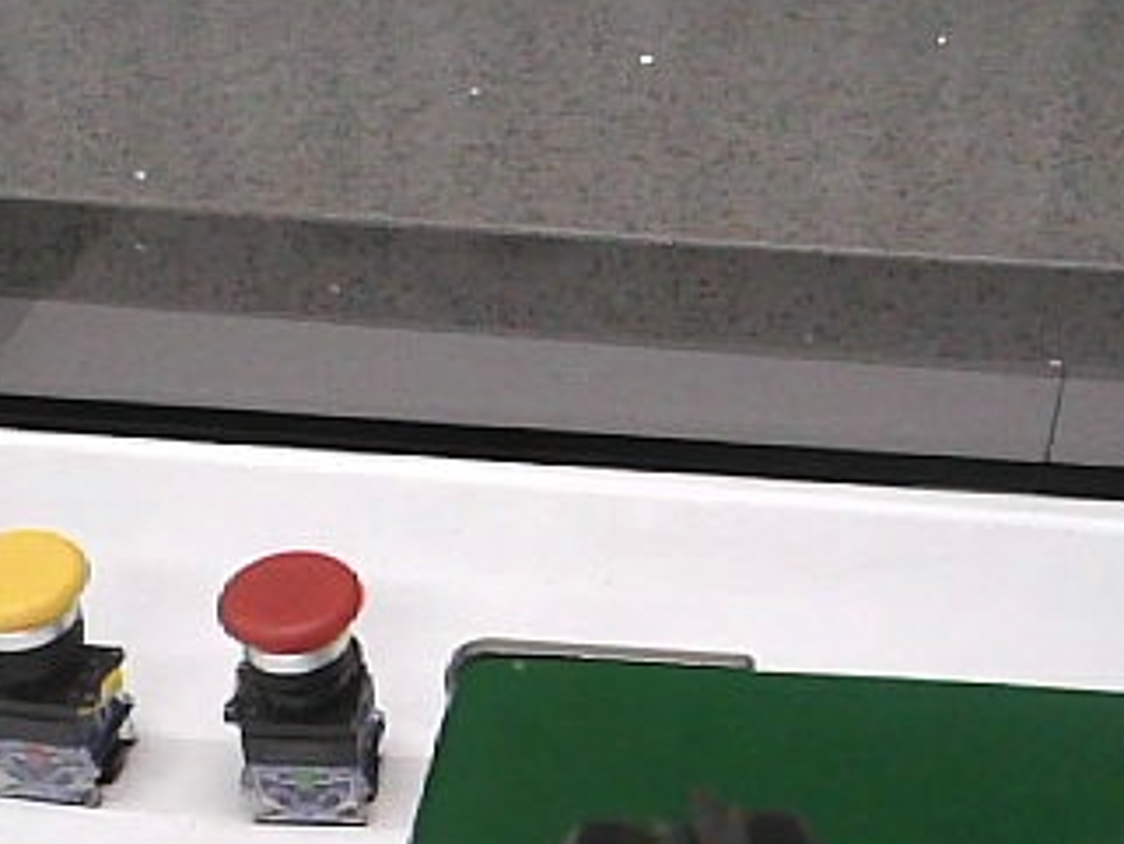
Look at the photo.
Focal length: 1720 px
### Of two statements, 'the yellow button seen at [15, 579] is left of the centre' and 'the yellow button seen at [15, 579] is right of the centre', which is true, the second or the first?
the first

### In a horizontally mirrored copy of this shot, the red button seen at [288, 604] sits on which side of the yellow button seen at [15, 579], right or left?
left

